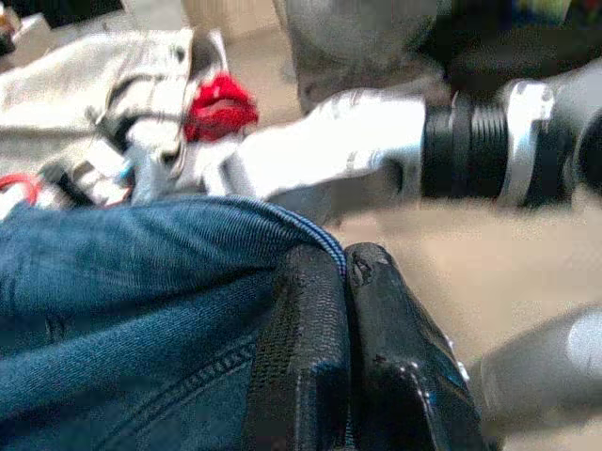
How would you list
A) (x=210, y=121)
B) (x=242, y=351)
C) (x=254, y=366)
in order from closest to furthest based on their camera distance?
(x=254, y=366), (x=242, y=351), (x=210, y=121)

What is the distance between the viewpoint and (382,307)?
69mm

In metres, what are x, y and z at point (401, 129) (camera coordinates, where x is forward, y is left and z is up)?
(0.201, -0.052, 0.051)

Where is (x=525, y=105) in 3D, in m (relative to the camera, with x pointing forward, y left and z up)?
(0.195, -0.115, 0.062)

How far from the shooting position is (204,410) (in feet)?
0.41

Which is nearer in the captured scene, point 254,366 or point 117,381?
point 254,366

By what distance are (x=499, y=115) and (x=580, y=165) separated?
4.7 cm

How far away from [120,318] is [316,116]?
0.15m

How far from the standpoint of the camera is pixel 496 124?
19.4cm

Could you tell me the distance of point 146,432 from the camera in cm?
13.2

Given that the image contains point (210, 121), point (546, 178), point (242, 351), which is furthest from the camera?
point (210, 121)

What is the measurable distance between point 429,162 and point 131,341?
0.533 ft

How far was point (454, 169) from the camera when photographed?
20.1 cm

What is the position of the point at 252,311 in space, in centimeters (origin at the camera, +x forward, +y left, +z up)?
(11.1, 1.5, -2.5)

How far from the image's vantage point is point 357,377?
0.06m

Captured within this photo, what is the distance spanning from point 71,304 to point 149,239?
1.62 inches

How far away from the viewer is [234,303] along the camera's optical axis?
0.11 meters

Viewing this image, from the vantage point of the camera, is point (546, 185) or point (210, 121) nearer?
point (546, 185)

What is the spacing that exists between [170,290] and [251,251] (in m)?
0.04

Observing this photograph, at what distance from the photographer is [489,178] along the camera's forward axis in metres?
0.20

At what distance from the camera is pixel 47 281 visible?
0.441 feet

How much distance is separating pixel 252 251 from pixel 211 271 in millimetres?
18
